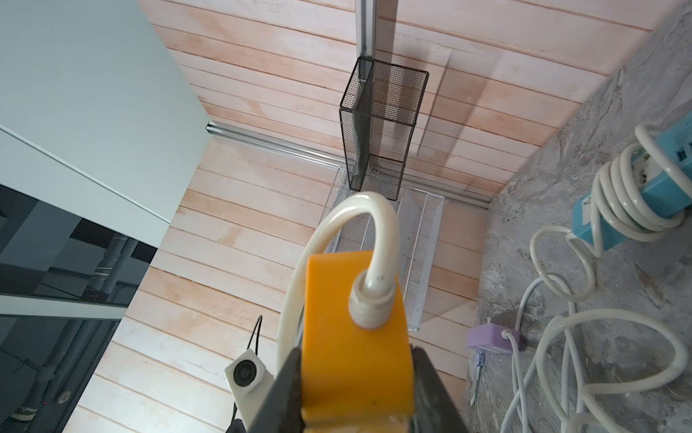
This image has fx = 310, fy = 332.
1. Give me the range from the camera to the spot at pixel (299, 222).
971 mm
2. Find the distance between the spot at pixel (455, 428) and the camera.
65 mm
3. Tell me the distance from the viewpoint to the spot at pixel (654, 379).
255 mm
4. depth from camera for the spot at pixel (268, 205)
995 mm
